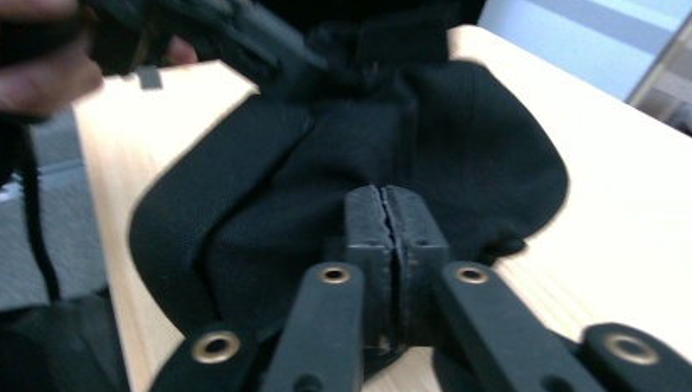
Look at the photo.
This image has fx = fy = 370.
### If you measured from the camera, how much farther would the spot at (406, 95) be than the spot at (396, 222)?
0.070 m

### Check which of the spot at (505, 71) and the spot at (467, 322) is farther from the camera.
the spot at (505, 71)

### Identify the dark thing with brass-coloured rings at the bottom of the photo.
It is a robotic gripper with its two fingers closed together.

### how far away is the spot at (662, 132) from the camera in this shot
0.430 m

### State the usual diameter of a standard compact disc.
About 12 centimetres

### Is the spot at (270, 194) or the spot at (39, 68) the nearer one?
the spot at (270, 194)

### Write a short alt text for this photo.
Gripper above black fabric item on a table

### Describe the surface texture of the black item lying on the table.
It looks like fabric with a fine woven or mesh-like texture.

